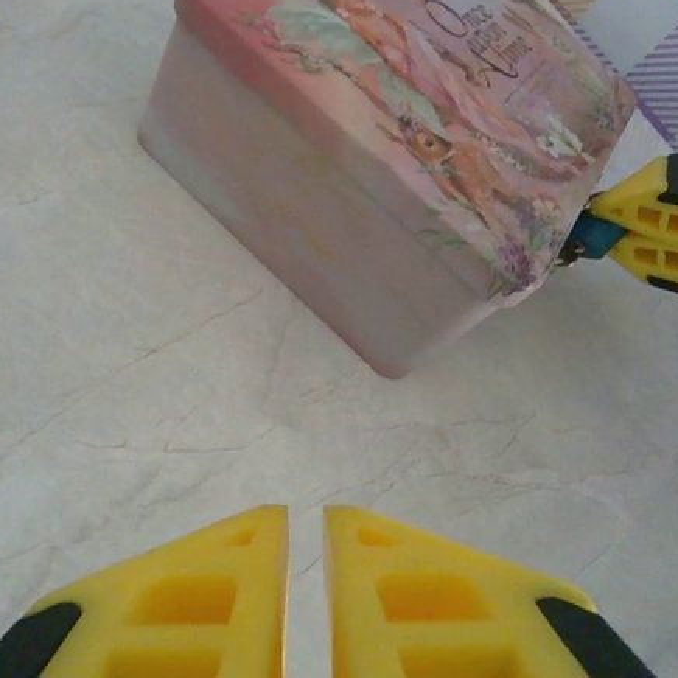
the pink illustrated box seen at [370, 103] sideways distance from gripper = 1 inch right
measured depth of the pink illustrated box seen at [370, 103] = 9 inches
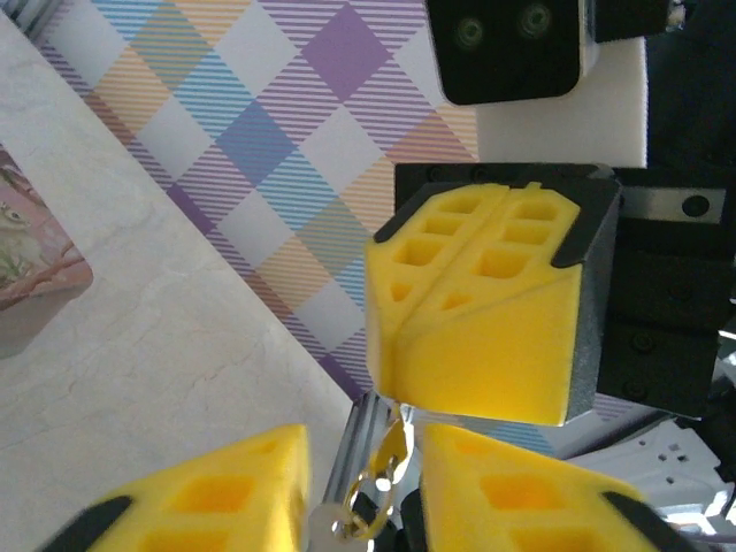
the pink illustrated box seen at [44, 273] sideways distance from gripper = 8 inches left
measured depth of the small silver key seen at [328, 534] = 3 inches
